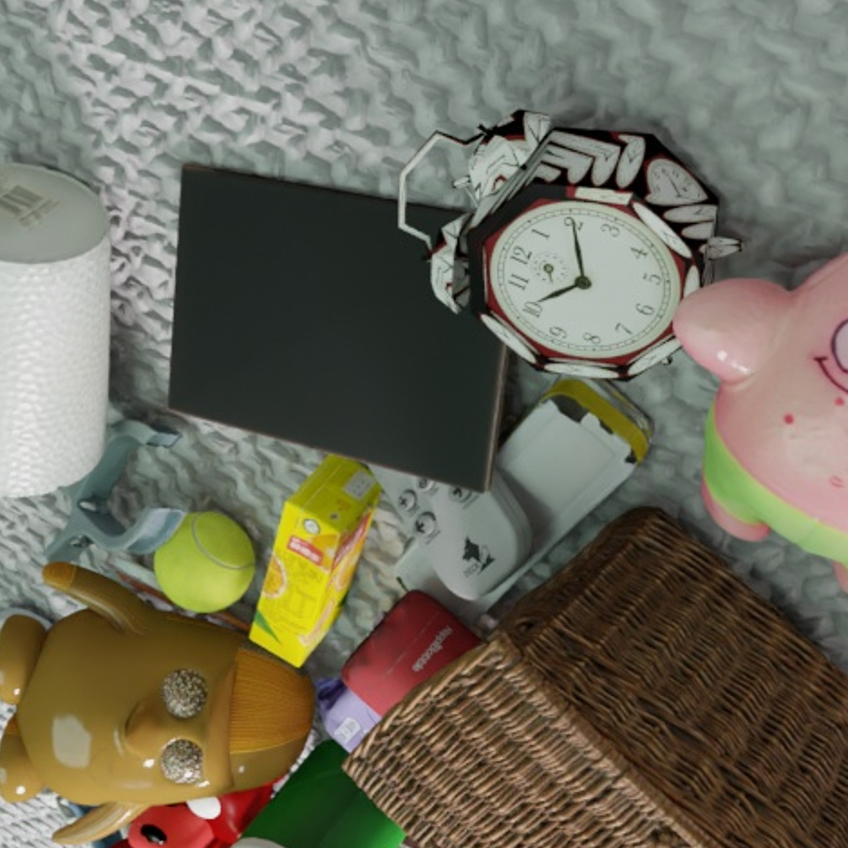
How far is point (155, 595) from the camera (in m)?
1.12
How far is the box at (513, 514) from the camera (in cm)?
92.3
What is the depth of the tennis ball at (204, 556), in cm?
107.8
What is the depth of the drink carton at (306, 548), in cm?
102.1
